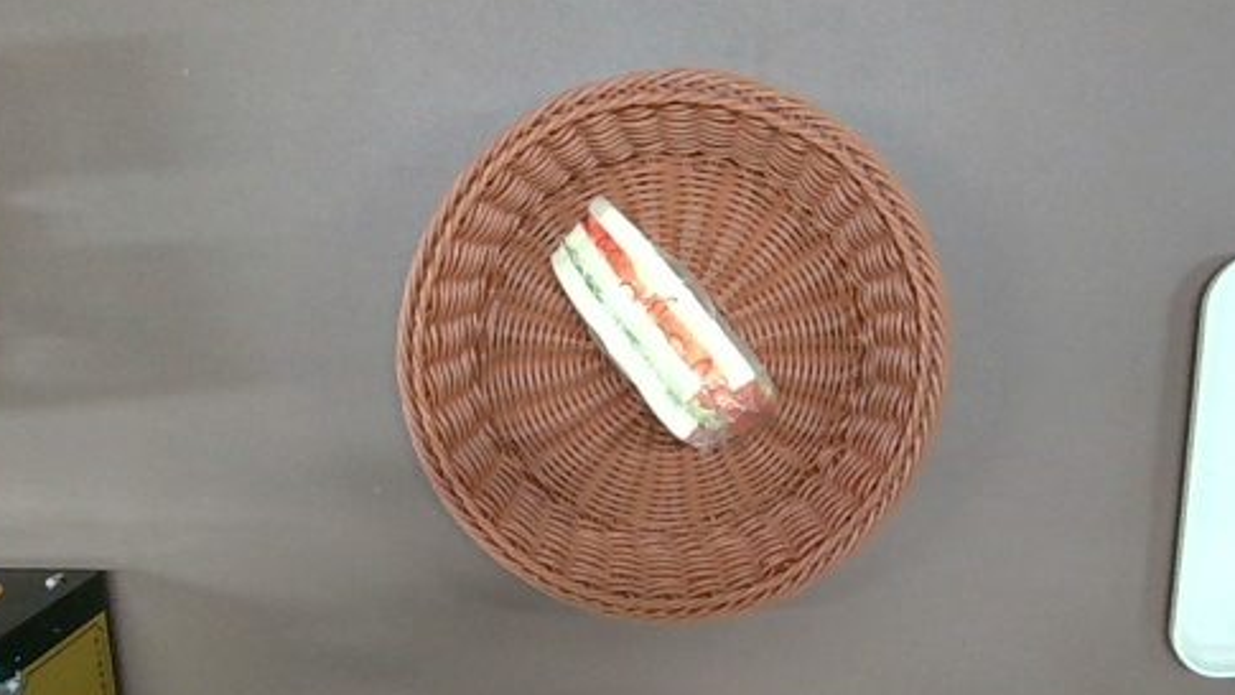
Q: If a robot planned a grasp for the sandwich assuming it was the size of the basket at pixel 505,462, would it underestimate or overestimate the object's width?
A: overestimate
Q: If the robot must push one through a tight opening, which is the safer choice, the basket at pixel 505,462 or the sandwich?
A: the sandwich
